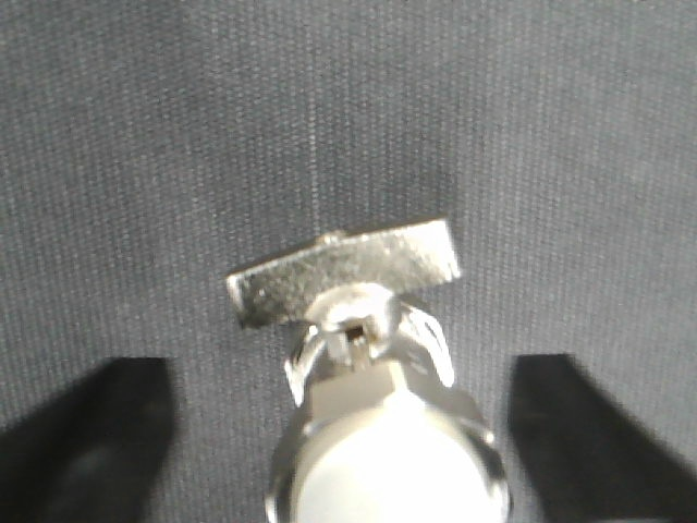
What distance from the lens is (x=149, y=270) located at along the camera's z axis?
4.98 inches

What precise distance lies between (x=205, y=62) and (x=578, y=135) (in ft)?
0.277

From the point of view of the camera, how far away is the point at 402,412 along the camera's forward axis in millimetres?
85

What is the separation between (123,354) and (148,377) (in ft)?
0.109

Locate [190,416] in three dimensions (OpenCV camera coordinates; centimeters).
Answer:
(-3.6, 4.4, 13.4)

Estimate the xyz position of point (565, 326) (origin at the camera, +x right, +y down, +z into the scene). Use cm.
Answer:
(5.8, 2.2, 13.6)

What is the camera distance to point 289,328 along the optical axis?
12.8cm

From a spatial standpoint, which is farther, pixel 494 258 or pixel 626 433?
pixel 494 258

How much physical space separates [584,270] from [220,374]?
9.3 cm

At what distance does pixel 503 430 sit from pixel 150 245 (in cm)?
10.1

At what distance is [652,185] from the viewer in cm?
12.8

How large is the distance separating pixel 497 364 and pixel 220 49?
10.0 cm

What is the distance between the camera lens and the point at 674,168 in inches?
4.97

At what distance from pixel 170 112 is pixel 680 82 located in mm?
114

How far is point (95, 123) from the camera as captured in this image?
0.384 feet

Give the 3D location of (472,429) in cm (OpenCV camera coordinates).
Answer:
(2.2, 3.1, 8.8)

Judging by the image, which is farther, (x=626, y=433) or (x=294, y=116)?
(x=294, y=116)

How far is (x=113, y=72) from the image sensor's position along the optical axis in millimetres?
114

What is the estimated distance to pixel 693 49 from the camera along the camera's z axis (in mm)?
121

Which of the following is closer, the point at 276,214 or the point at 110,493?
the point at 110,493

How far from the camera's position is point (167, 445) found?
0.342ft
